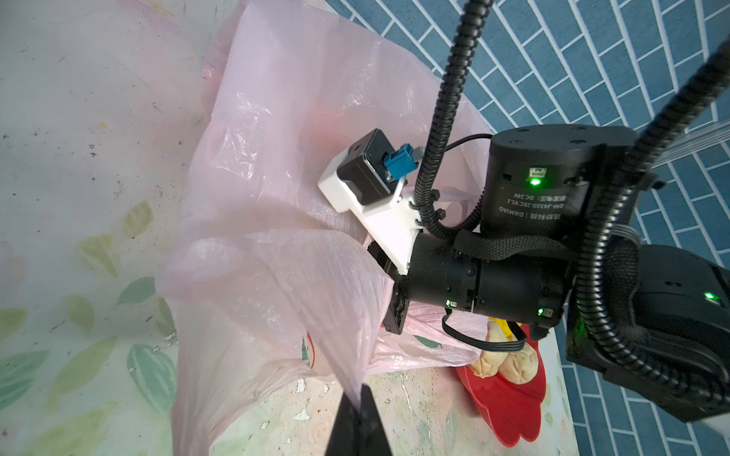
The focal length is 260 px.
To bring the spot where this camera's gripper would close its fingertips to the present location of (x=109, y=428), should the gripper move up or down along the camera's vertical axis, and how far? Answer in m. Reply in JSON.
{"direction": "down", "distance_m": 0.058}

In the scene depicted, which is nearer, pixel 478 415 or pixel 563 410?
pixel 478 415

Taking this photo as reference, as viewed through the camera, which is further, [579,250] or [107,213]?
[107,213]

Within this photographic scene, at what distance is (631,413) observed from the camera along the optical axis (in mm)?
585

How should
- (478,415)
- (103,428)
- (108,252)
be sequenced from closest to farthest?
1. (103,428)
2. (108,252)
3. (478,415)

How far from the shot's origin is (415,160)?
156 millimetres

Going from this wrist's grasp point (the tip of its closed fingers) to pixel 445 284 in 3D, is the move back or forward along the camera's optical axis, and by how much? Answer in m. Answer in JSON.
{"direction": "forward", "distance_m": 0.095}

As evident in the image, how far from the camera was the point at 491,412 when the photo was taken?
36.5cm

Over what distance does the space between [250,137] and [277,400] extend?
0.670 ft

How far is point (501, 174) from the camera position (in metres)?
0.143

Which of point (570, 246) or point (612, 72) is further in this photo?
point (612, 72)

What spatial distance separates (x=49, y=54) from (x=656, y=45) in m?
0.878

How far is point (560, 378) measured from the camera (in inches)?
24.90

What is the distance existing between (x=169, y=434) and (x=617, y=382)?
0.285 metres

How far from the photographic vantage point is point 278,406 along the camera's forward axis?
0.229 metres

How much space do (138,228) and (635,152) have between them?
306 mm

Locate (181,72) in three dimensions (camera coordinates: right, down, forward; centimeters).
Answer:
(-17.6, -16.9, 26.0)

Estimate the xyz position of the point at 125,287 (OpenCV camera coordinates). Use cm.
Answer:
(-17.1, 2.5, 19.0)

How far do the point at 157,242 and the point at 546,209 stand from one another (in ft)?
0.903

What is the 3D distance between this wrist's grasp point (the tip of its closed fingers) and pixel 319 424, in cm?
18.8

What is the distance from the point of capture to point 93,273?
18.2cm

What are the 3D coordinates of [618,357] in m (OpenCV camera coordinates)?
(0.134, 0.051, 0.130)

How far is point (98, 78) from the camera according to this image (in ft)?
0.707

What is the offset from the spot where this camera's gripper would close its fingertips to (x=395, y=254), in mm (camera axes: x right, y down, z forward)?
(30, -47, 94)

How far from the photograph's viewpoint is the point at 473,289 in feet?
0.603

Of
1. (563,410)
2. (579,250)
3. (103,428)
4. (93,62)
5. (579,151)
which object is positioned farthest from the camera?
(563,410)

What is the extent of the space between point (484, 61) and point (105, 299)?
2.284ft
